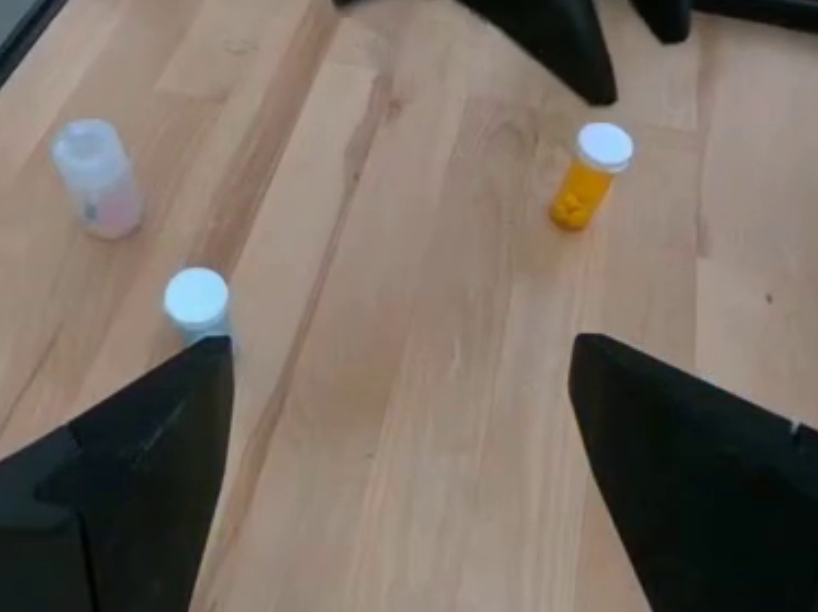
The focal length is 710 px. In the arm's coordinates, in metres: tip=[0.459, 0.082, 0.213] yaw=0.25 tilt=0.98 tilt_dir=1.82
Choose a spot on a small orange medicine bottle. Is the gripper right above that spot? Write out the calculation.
Small orange medicine bottle: at (604, 141)
Spot straight below the gripper: (356, 598)
Error right in the image ≈ 0.121 m
Error up in the image ≈ 0.189 m
Image right, in the arm's axes = (cos(yaw), sin(yaw)) = (cos(0.25), sin(0.25)) = (0.969, 0.247)
Image up, in the arm's axes = (-sin(yaw), cos(yaw)) = (-0.247, 0.969)
Move = error right × image right + error up × image up = 0.121 × (0.969, 0.247) + 0.189 × (-0.247, 0.969) = (0.071, 0.213) m
Goal = tip + move = (0.459, 0.082) + (0.071, 0.213) = (0.530, 0.295) m
Distance to move = √(0.071² + 0.213²) = 0.225 m
Lined up (within 0.02 m)? 0.225 ≥ 0.02, so no
